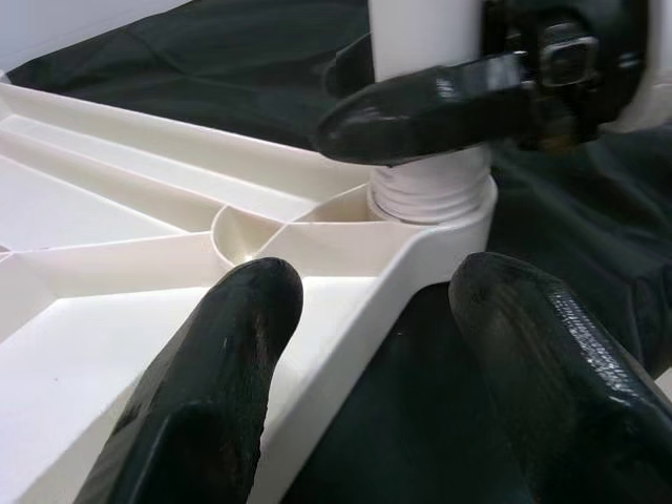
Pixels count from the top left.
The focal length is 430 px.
distance from the threaded socket at pixel (429,195) to the spot at pixel (259,415) is roughly 0.094 m
The distance separating the spot at pixel (422,108) and the spot at pixel (272,261) is roughly 0.055 m.
Along the camera's viewing axis, the threaded socket at pixel (429,195) is 0.143 m out.
Comparing how far the spot at pixel (259,415) and the spot at pixel (488,204) are from the camera, the farther is the spot at pixel (488,204).
The direct distance between the spot at pixel (593,79) and the spot at pixel (350,475) works out to 0.133 m.
